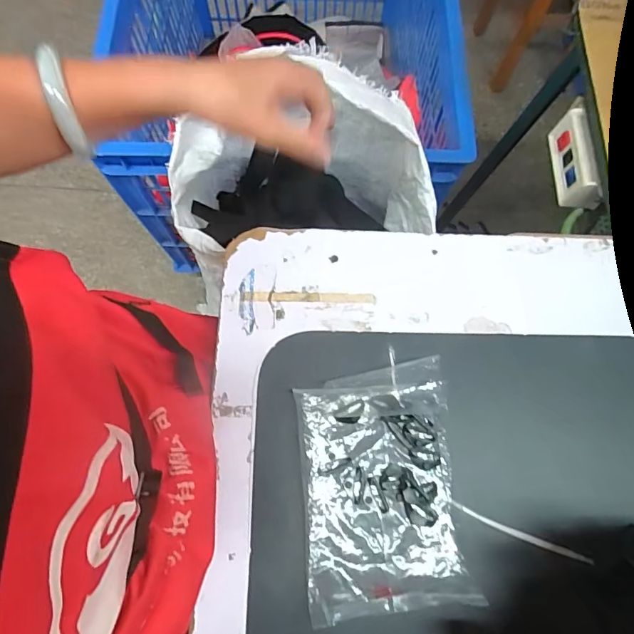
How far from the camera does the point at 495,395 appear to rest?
41.5 cm

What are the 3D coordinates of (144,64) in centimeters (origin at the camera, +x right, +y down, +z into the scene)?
(-12.3, -18.1, 31.0)

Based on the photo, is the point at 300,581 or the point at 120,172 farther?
the point at 120,172

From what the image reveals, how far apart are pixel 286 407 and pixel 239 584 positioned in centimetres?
14.8

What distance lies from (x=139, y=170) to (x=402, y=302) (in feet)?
1.719

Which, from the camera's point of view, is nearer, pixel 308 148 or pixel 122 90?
pixel 122 90

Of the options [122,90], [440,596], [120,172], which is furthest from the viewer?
[120,172]

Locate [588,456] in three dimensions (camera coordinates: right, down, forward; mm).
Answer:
(252, 130, 403)

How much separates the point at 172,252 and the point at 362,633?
2.815ft

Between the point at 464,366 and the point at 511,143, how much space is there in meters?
0.569

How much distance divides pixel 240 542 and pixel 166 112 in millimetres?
350

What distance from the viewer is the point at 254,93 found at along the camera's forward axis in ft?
1.073

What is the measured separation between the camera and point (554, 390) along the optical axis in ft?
1.377

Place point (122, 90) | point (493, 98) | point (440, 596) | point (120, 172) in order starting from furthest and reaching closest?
point (493, 98)
point (120, 172)
point (440, 596)
point (122, 90)

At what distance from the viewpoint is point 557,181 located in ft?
1.792

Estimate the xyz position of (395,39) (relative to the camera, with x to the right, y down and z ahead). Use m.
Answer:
(0.211, -0.744, 1.164)

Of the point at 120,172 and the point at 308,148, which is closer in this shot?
the point at 308,148

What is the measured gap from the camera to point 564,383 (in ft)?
1.380

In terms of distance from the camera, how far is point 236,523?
1.211ft

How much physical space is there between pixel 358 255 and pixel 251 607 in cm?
32.7

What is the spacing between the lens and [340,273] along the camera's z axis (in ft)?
1.443

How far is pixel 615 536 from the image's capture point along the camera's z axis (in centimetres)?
37.5

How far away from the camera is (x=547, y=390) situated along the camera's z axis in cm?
42.0
